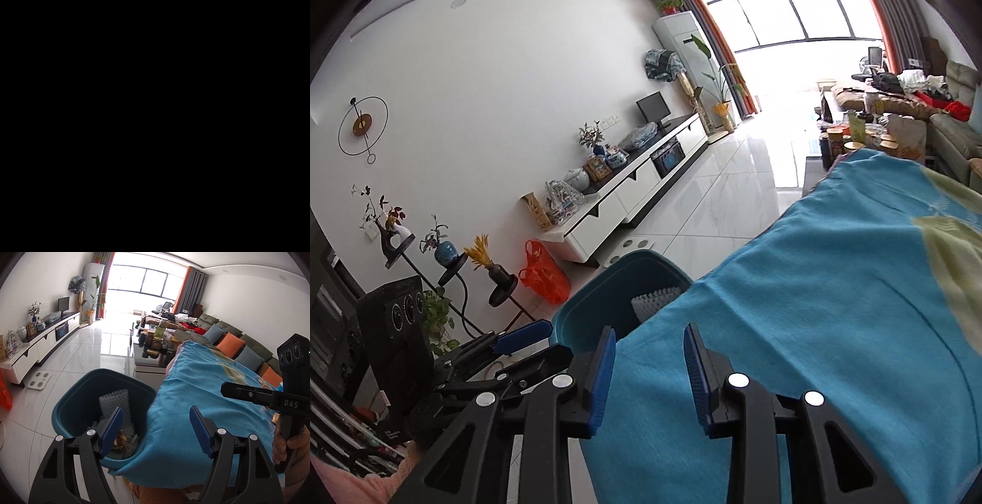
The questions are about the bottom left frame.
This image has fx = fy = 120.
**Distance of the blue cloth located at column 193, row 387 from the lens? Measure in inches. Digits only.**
8.8

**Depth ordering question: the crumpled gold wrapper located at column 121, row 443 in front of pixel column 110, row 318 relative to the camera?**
yes

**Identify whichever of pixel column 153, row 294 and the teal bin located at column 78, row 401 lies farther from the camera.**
pixel column 153, row 294

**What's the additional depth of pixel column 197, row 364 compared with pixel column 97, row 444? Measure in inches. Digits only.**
9.4

